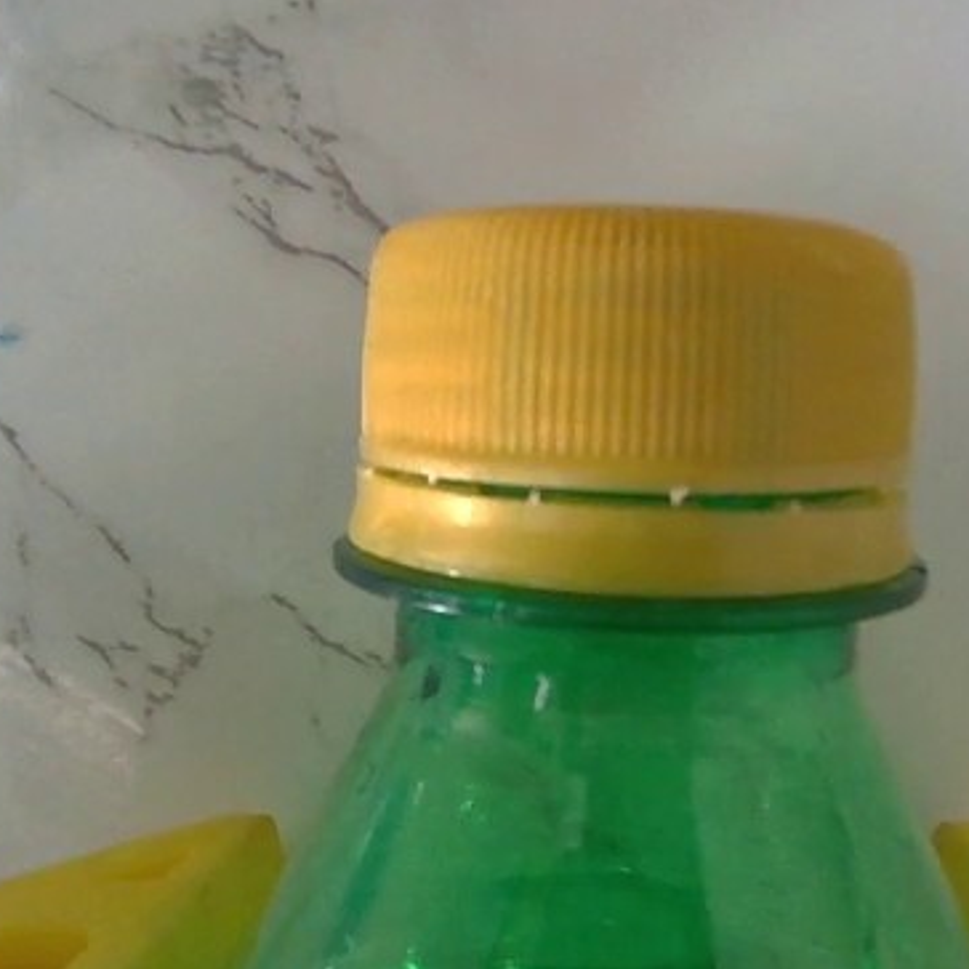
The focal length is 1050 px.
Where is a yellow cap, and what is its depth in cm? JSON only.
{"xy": [626, 403], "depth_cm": 6.7}
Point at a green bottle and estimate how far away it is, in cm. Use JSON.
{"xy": [613, 863], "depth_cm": 6.7}
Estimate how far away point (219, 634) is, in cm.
9.1
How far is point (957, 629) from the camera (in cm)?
9.1
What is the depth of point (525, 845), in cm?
6.8
